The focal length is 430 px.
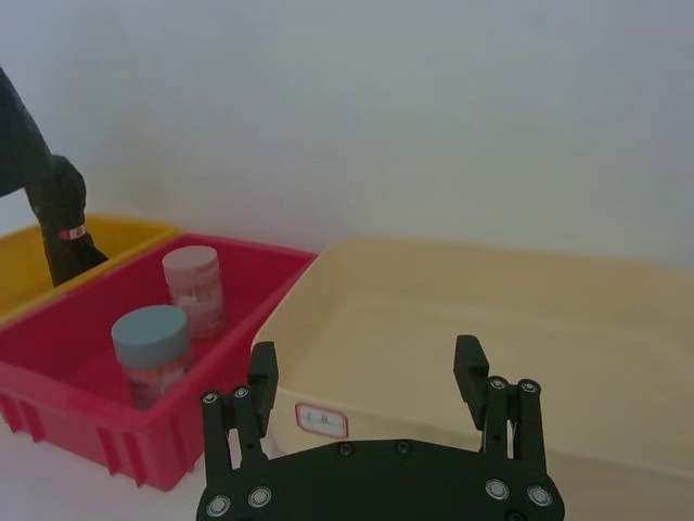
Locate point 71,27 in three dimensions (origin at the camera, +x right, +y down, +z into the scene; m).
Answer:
(-0.303, -0.253, 0.460)

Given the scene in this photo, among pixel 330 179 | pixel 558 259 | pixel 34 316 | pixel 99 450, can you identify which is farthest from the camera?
pixel 330 179

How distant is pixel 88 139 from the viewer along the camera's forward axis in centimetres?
51.5

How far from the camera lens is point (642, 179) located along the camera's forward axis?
358 mm

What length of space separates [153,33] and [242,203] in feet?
0.643

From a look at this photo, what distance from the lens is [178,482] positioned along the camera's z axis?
0.910 ft

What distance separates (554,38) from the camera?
1.105 feet

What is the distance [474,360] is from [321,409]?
0.113 meters

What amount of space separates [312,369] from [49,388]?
0.633 feet

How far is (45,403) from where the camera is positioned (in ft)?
0.821

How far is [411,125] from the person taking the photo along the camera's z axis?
0.403 meters

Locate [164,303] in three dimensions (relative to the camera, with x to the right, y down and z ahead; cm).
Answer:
(-19.8, 4.6, 45.5)

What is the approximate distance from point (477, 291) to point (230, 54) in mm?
348

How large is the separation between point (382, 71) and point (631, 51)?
0.199m

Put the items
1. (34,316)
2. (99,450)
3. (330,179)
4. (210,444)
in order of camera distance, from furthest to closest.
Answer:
(330,179), (34,316), (99,450), (210,444)

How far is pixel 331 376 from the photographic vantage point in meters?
0.375

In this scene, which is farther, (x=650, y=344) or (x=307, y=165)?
(x=307, y=165)

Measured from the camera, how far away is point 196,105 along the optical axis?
1.506 ft

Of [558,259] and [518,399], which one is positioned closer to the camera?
[518,399]

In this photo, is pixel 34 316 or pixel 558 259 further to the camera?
pixel 558 259

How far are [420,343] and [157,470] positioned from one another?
0.247 m

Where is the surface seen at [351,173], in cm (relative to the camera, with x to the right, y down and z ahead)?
(0.3, -9.0, 44.3)

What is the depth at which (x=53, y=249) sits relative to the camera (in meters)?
0.430
